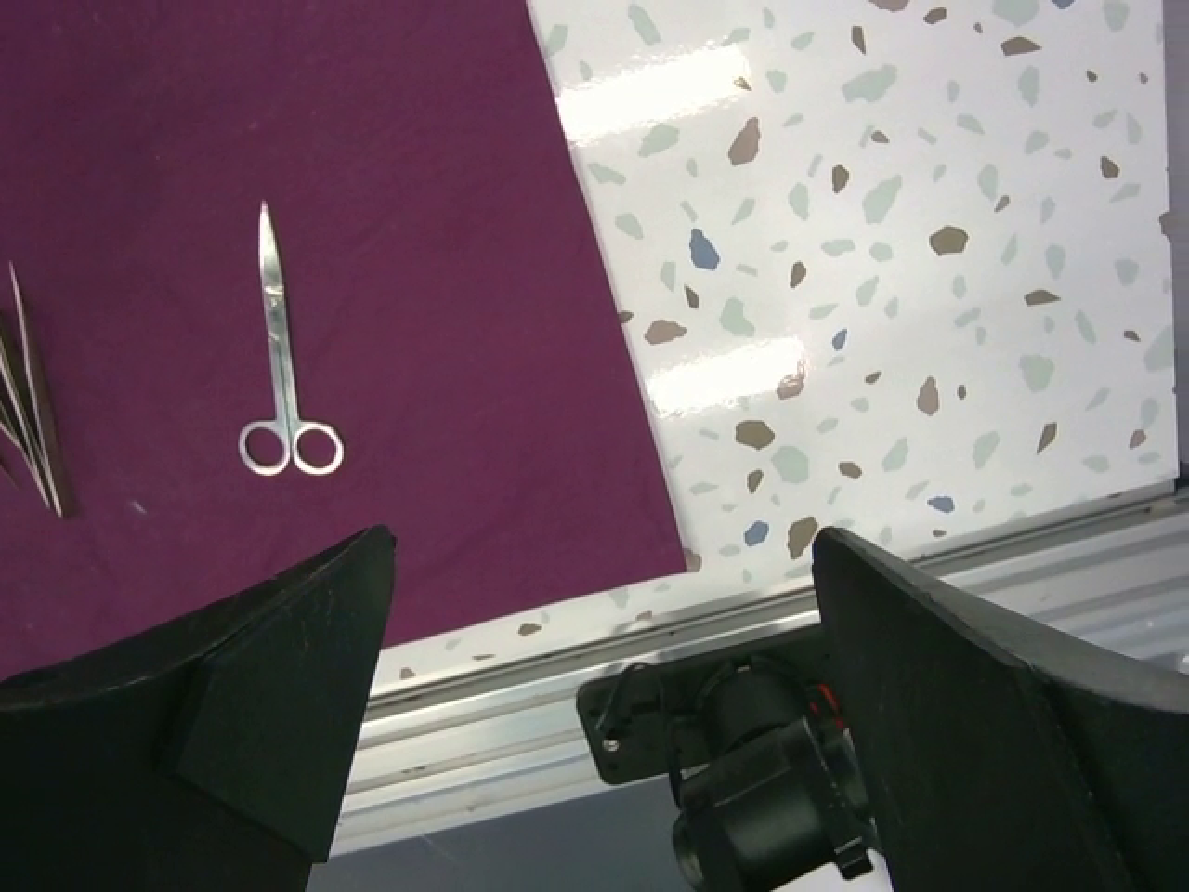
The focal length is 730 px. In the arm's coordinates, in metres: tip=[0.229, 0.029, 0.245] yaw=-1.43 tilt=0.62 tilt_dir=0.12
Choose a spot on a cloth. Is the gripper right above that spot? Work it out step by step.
Cloth: at (372, 188)
Where the gripper would land: (600, 375)
Error right in the picture ≈ -0.108 m
Error up in the picture ≈ 0.090 m
Picture right, in the arm's axes = (cos(yaw), sin(yaw)) = (cos(-1.43), sin(-1.43)) = (0.140, -0.990)
Picture up, in the arm's axes = (-sin(yaw), cos(yaw)) = (0.990, 0.140)
Move = error right × picture right + error up × picture up = -0.108 × (0.140, -0.990) + 0.090 × (0.990, 0.140) = (0.074, 0.120) m
Goal = tip + move = (0.229, 0.029) + (0.074, 0.120) = (0.303, 0.149) m
Length of the move = √(0.074² + 0.120²) = 0.141 m
Lined up (within 0.02 m)? 0.141 ≥ 0.02, so no
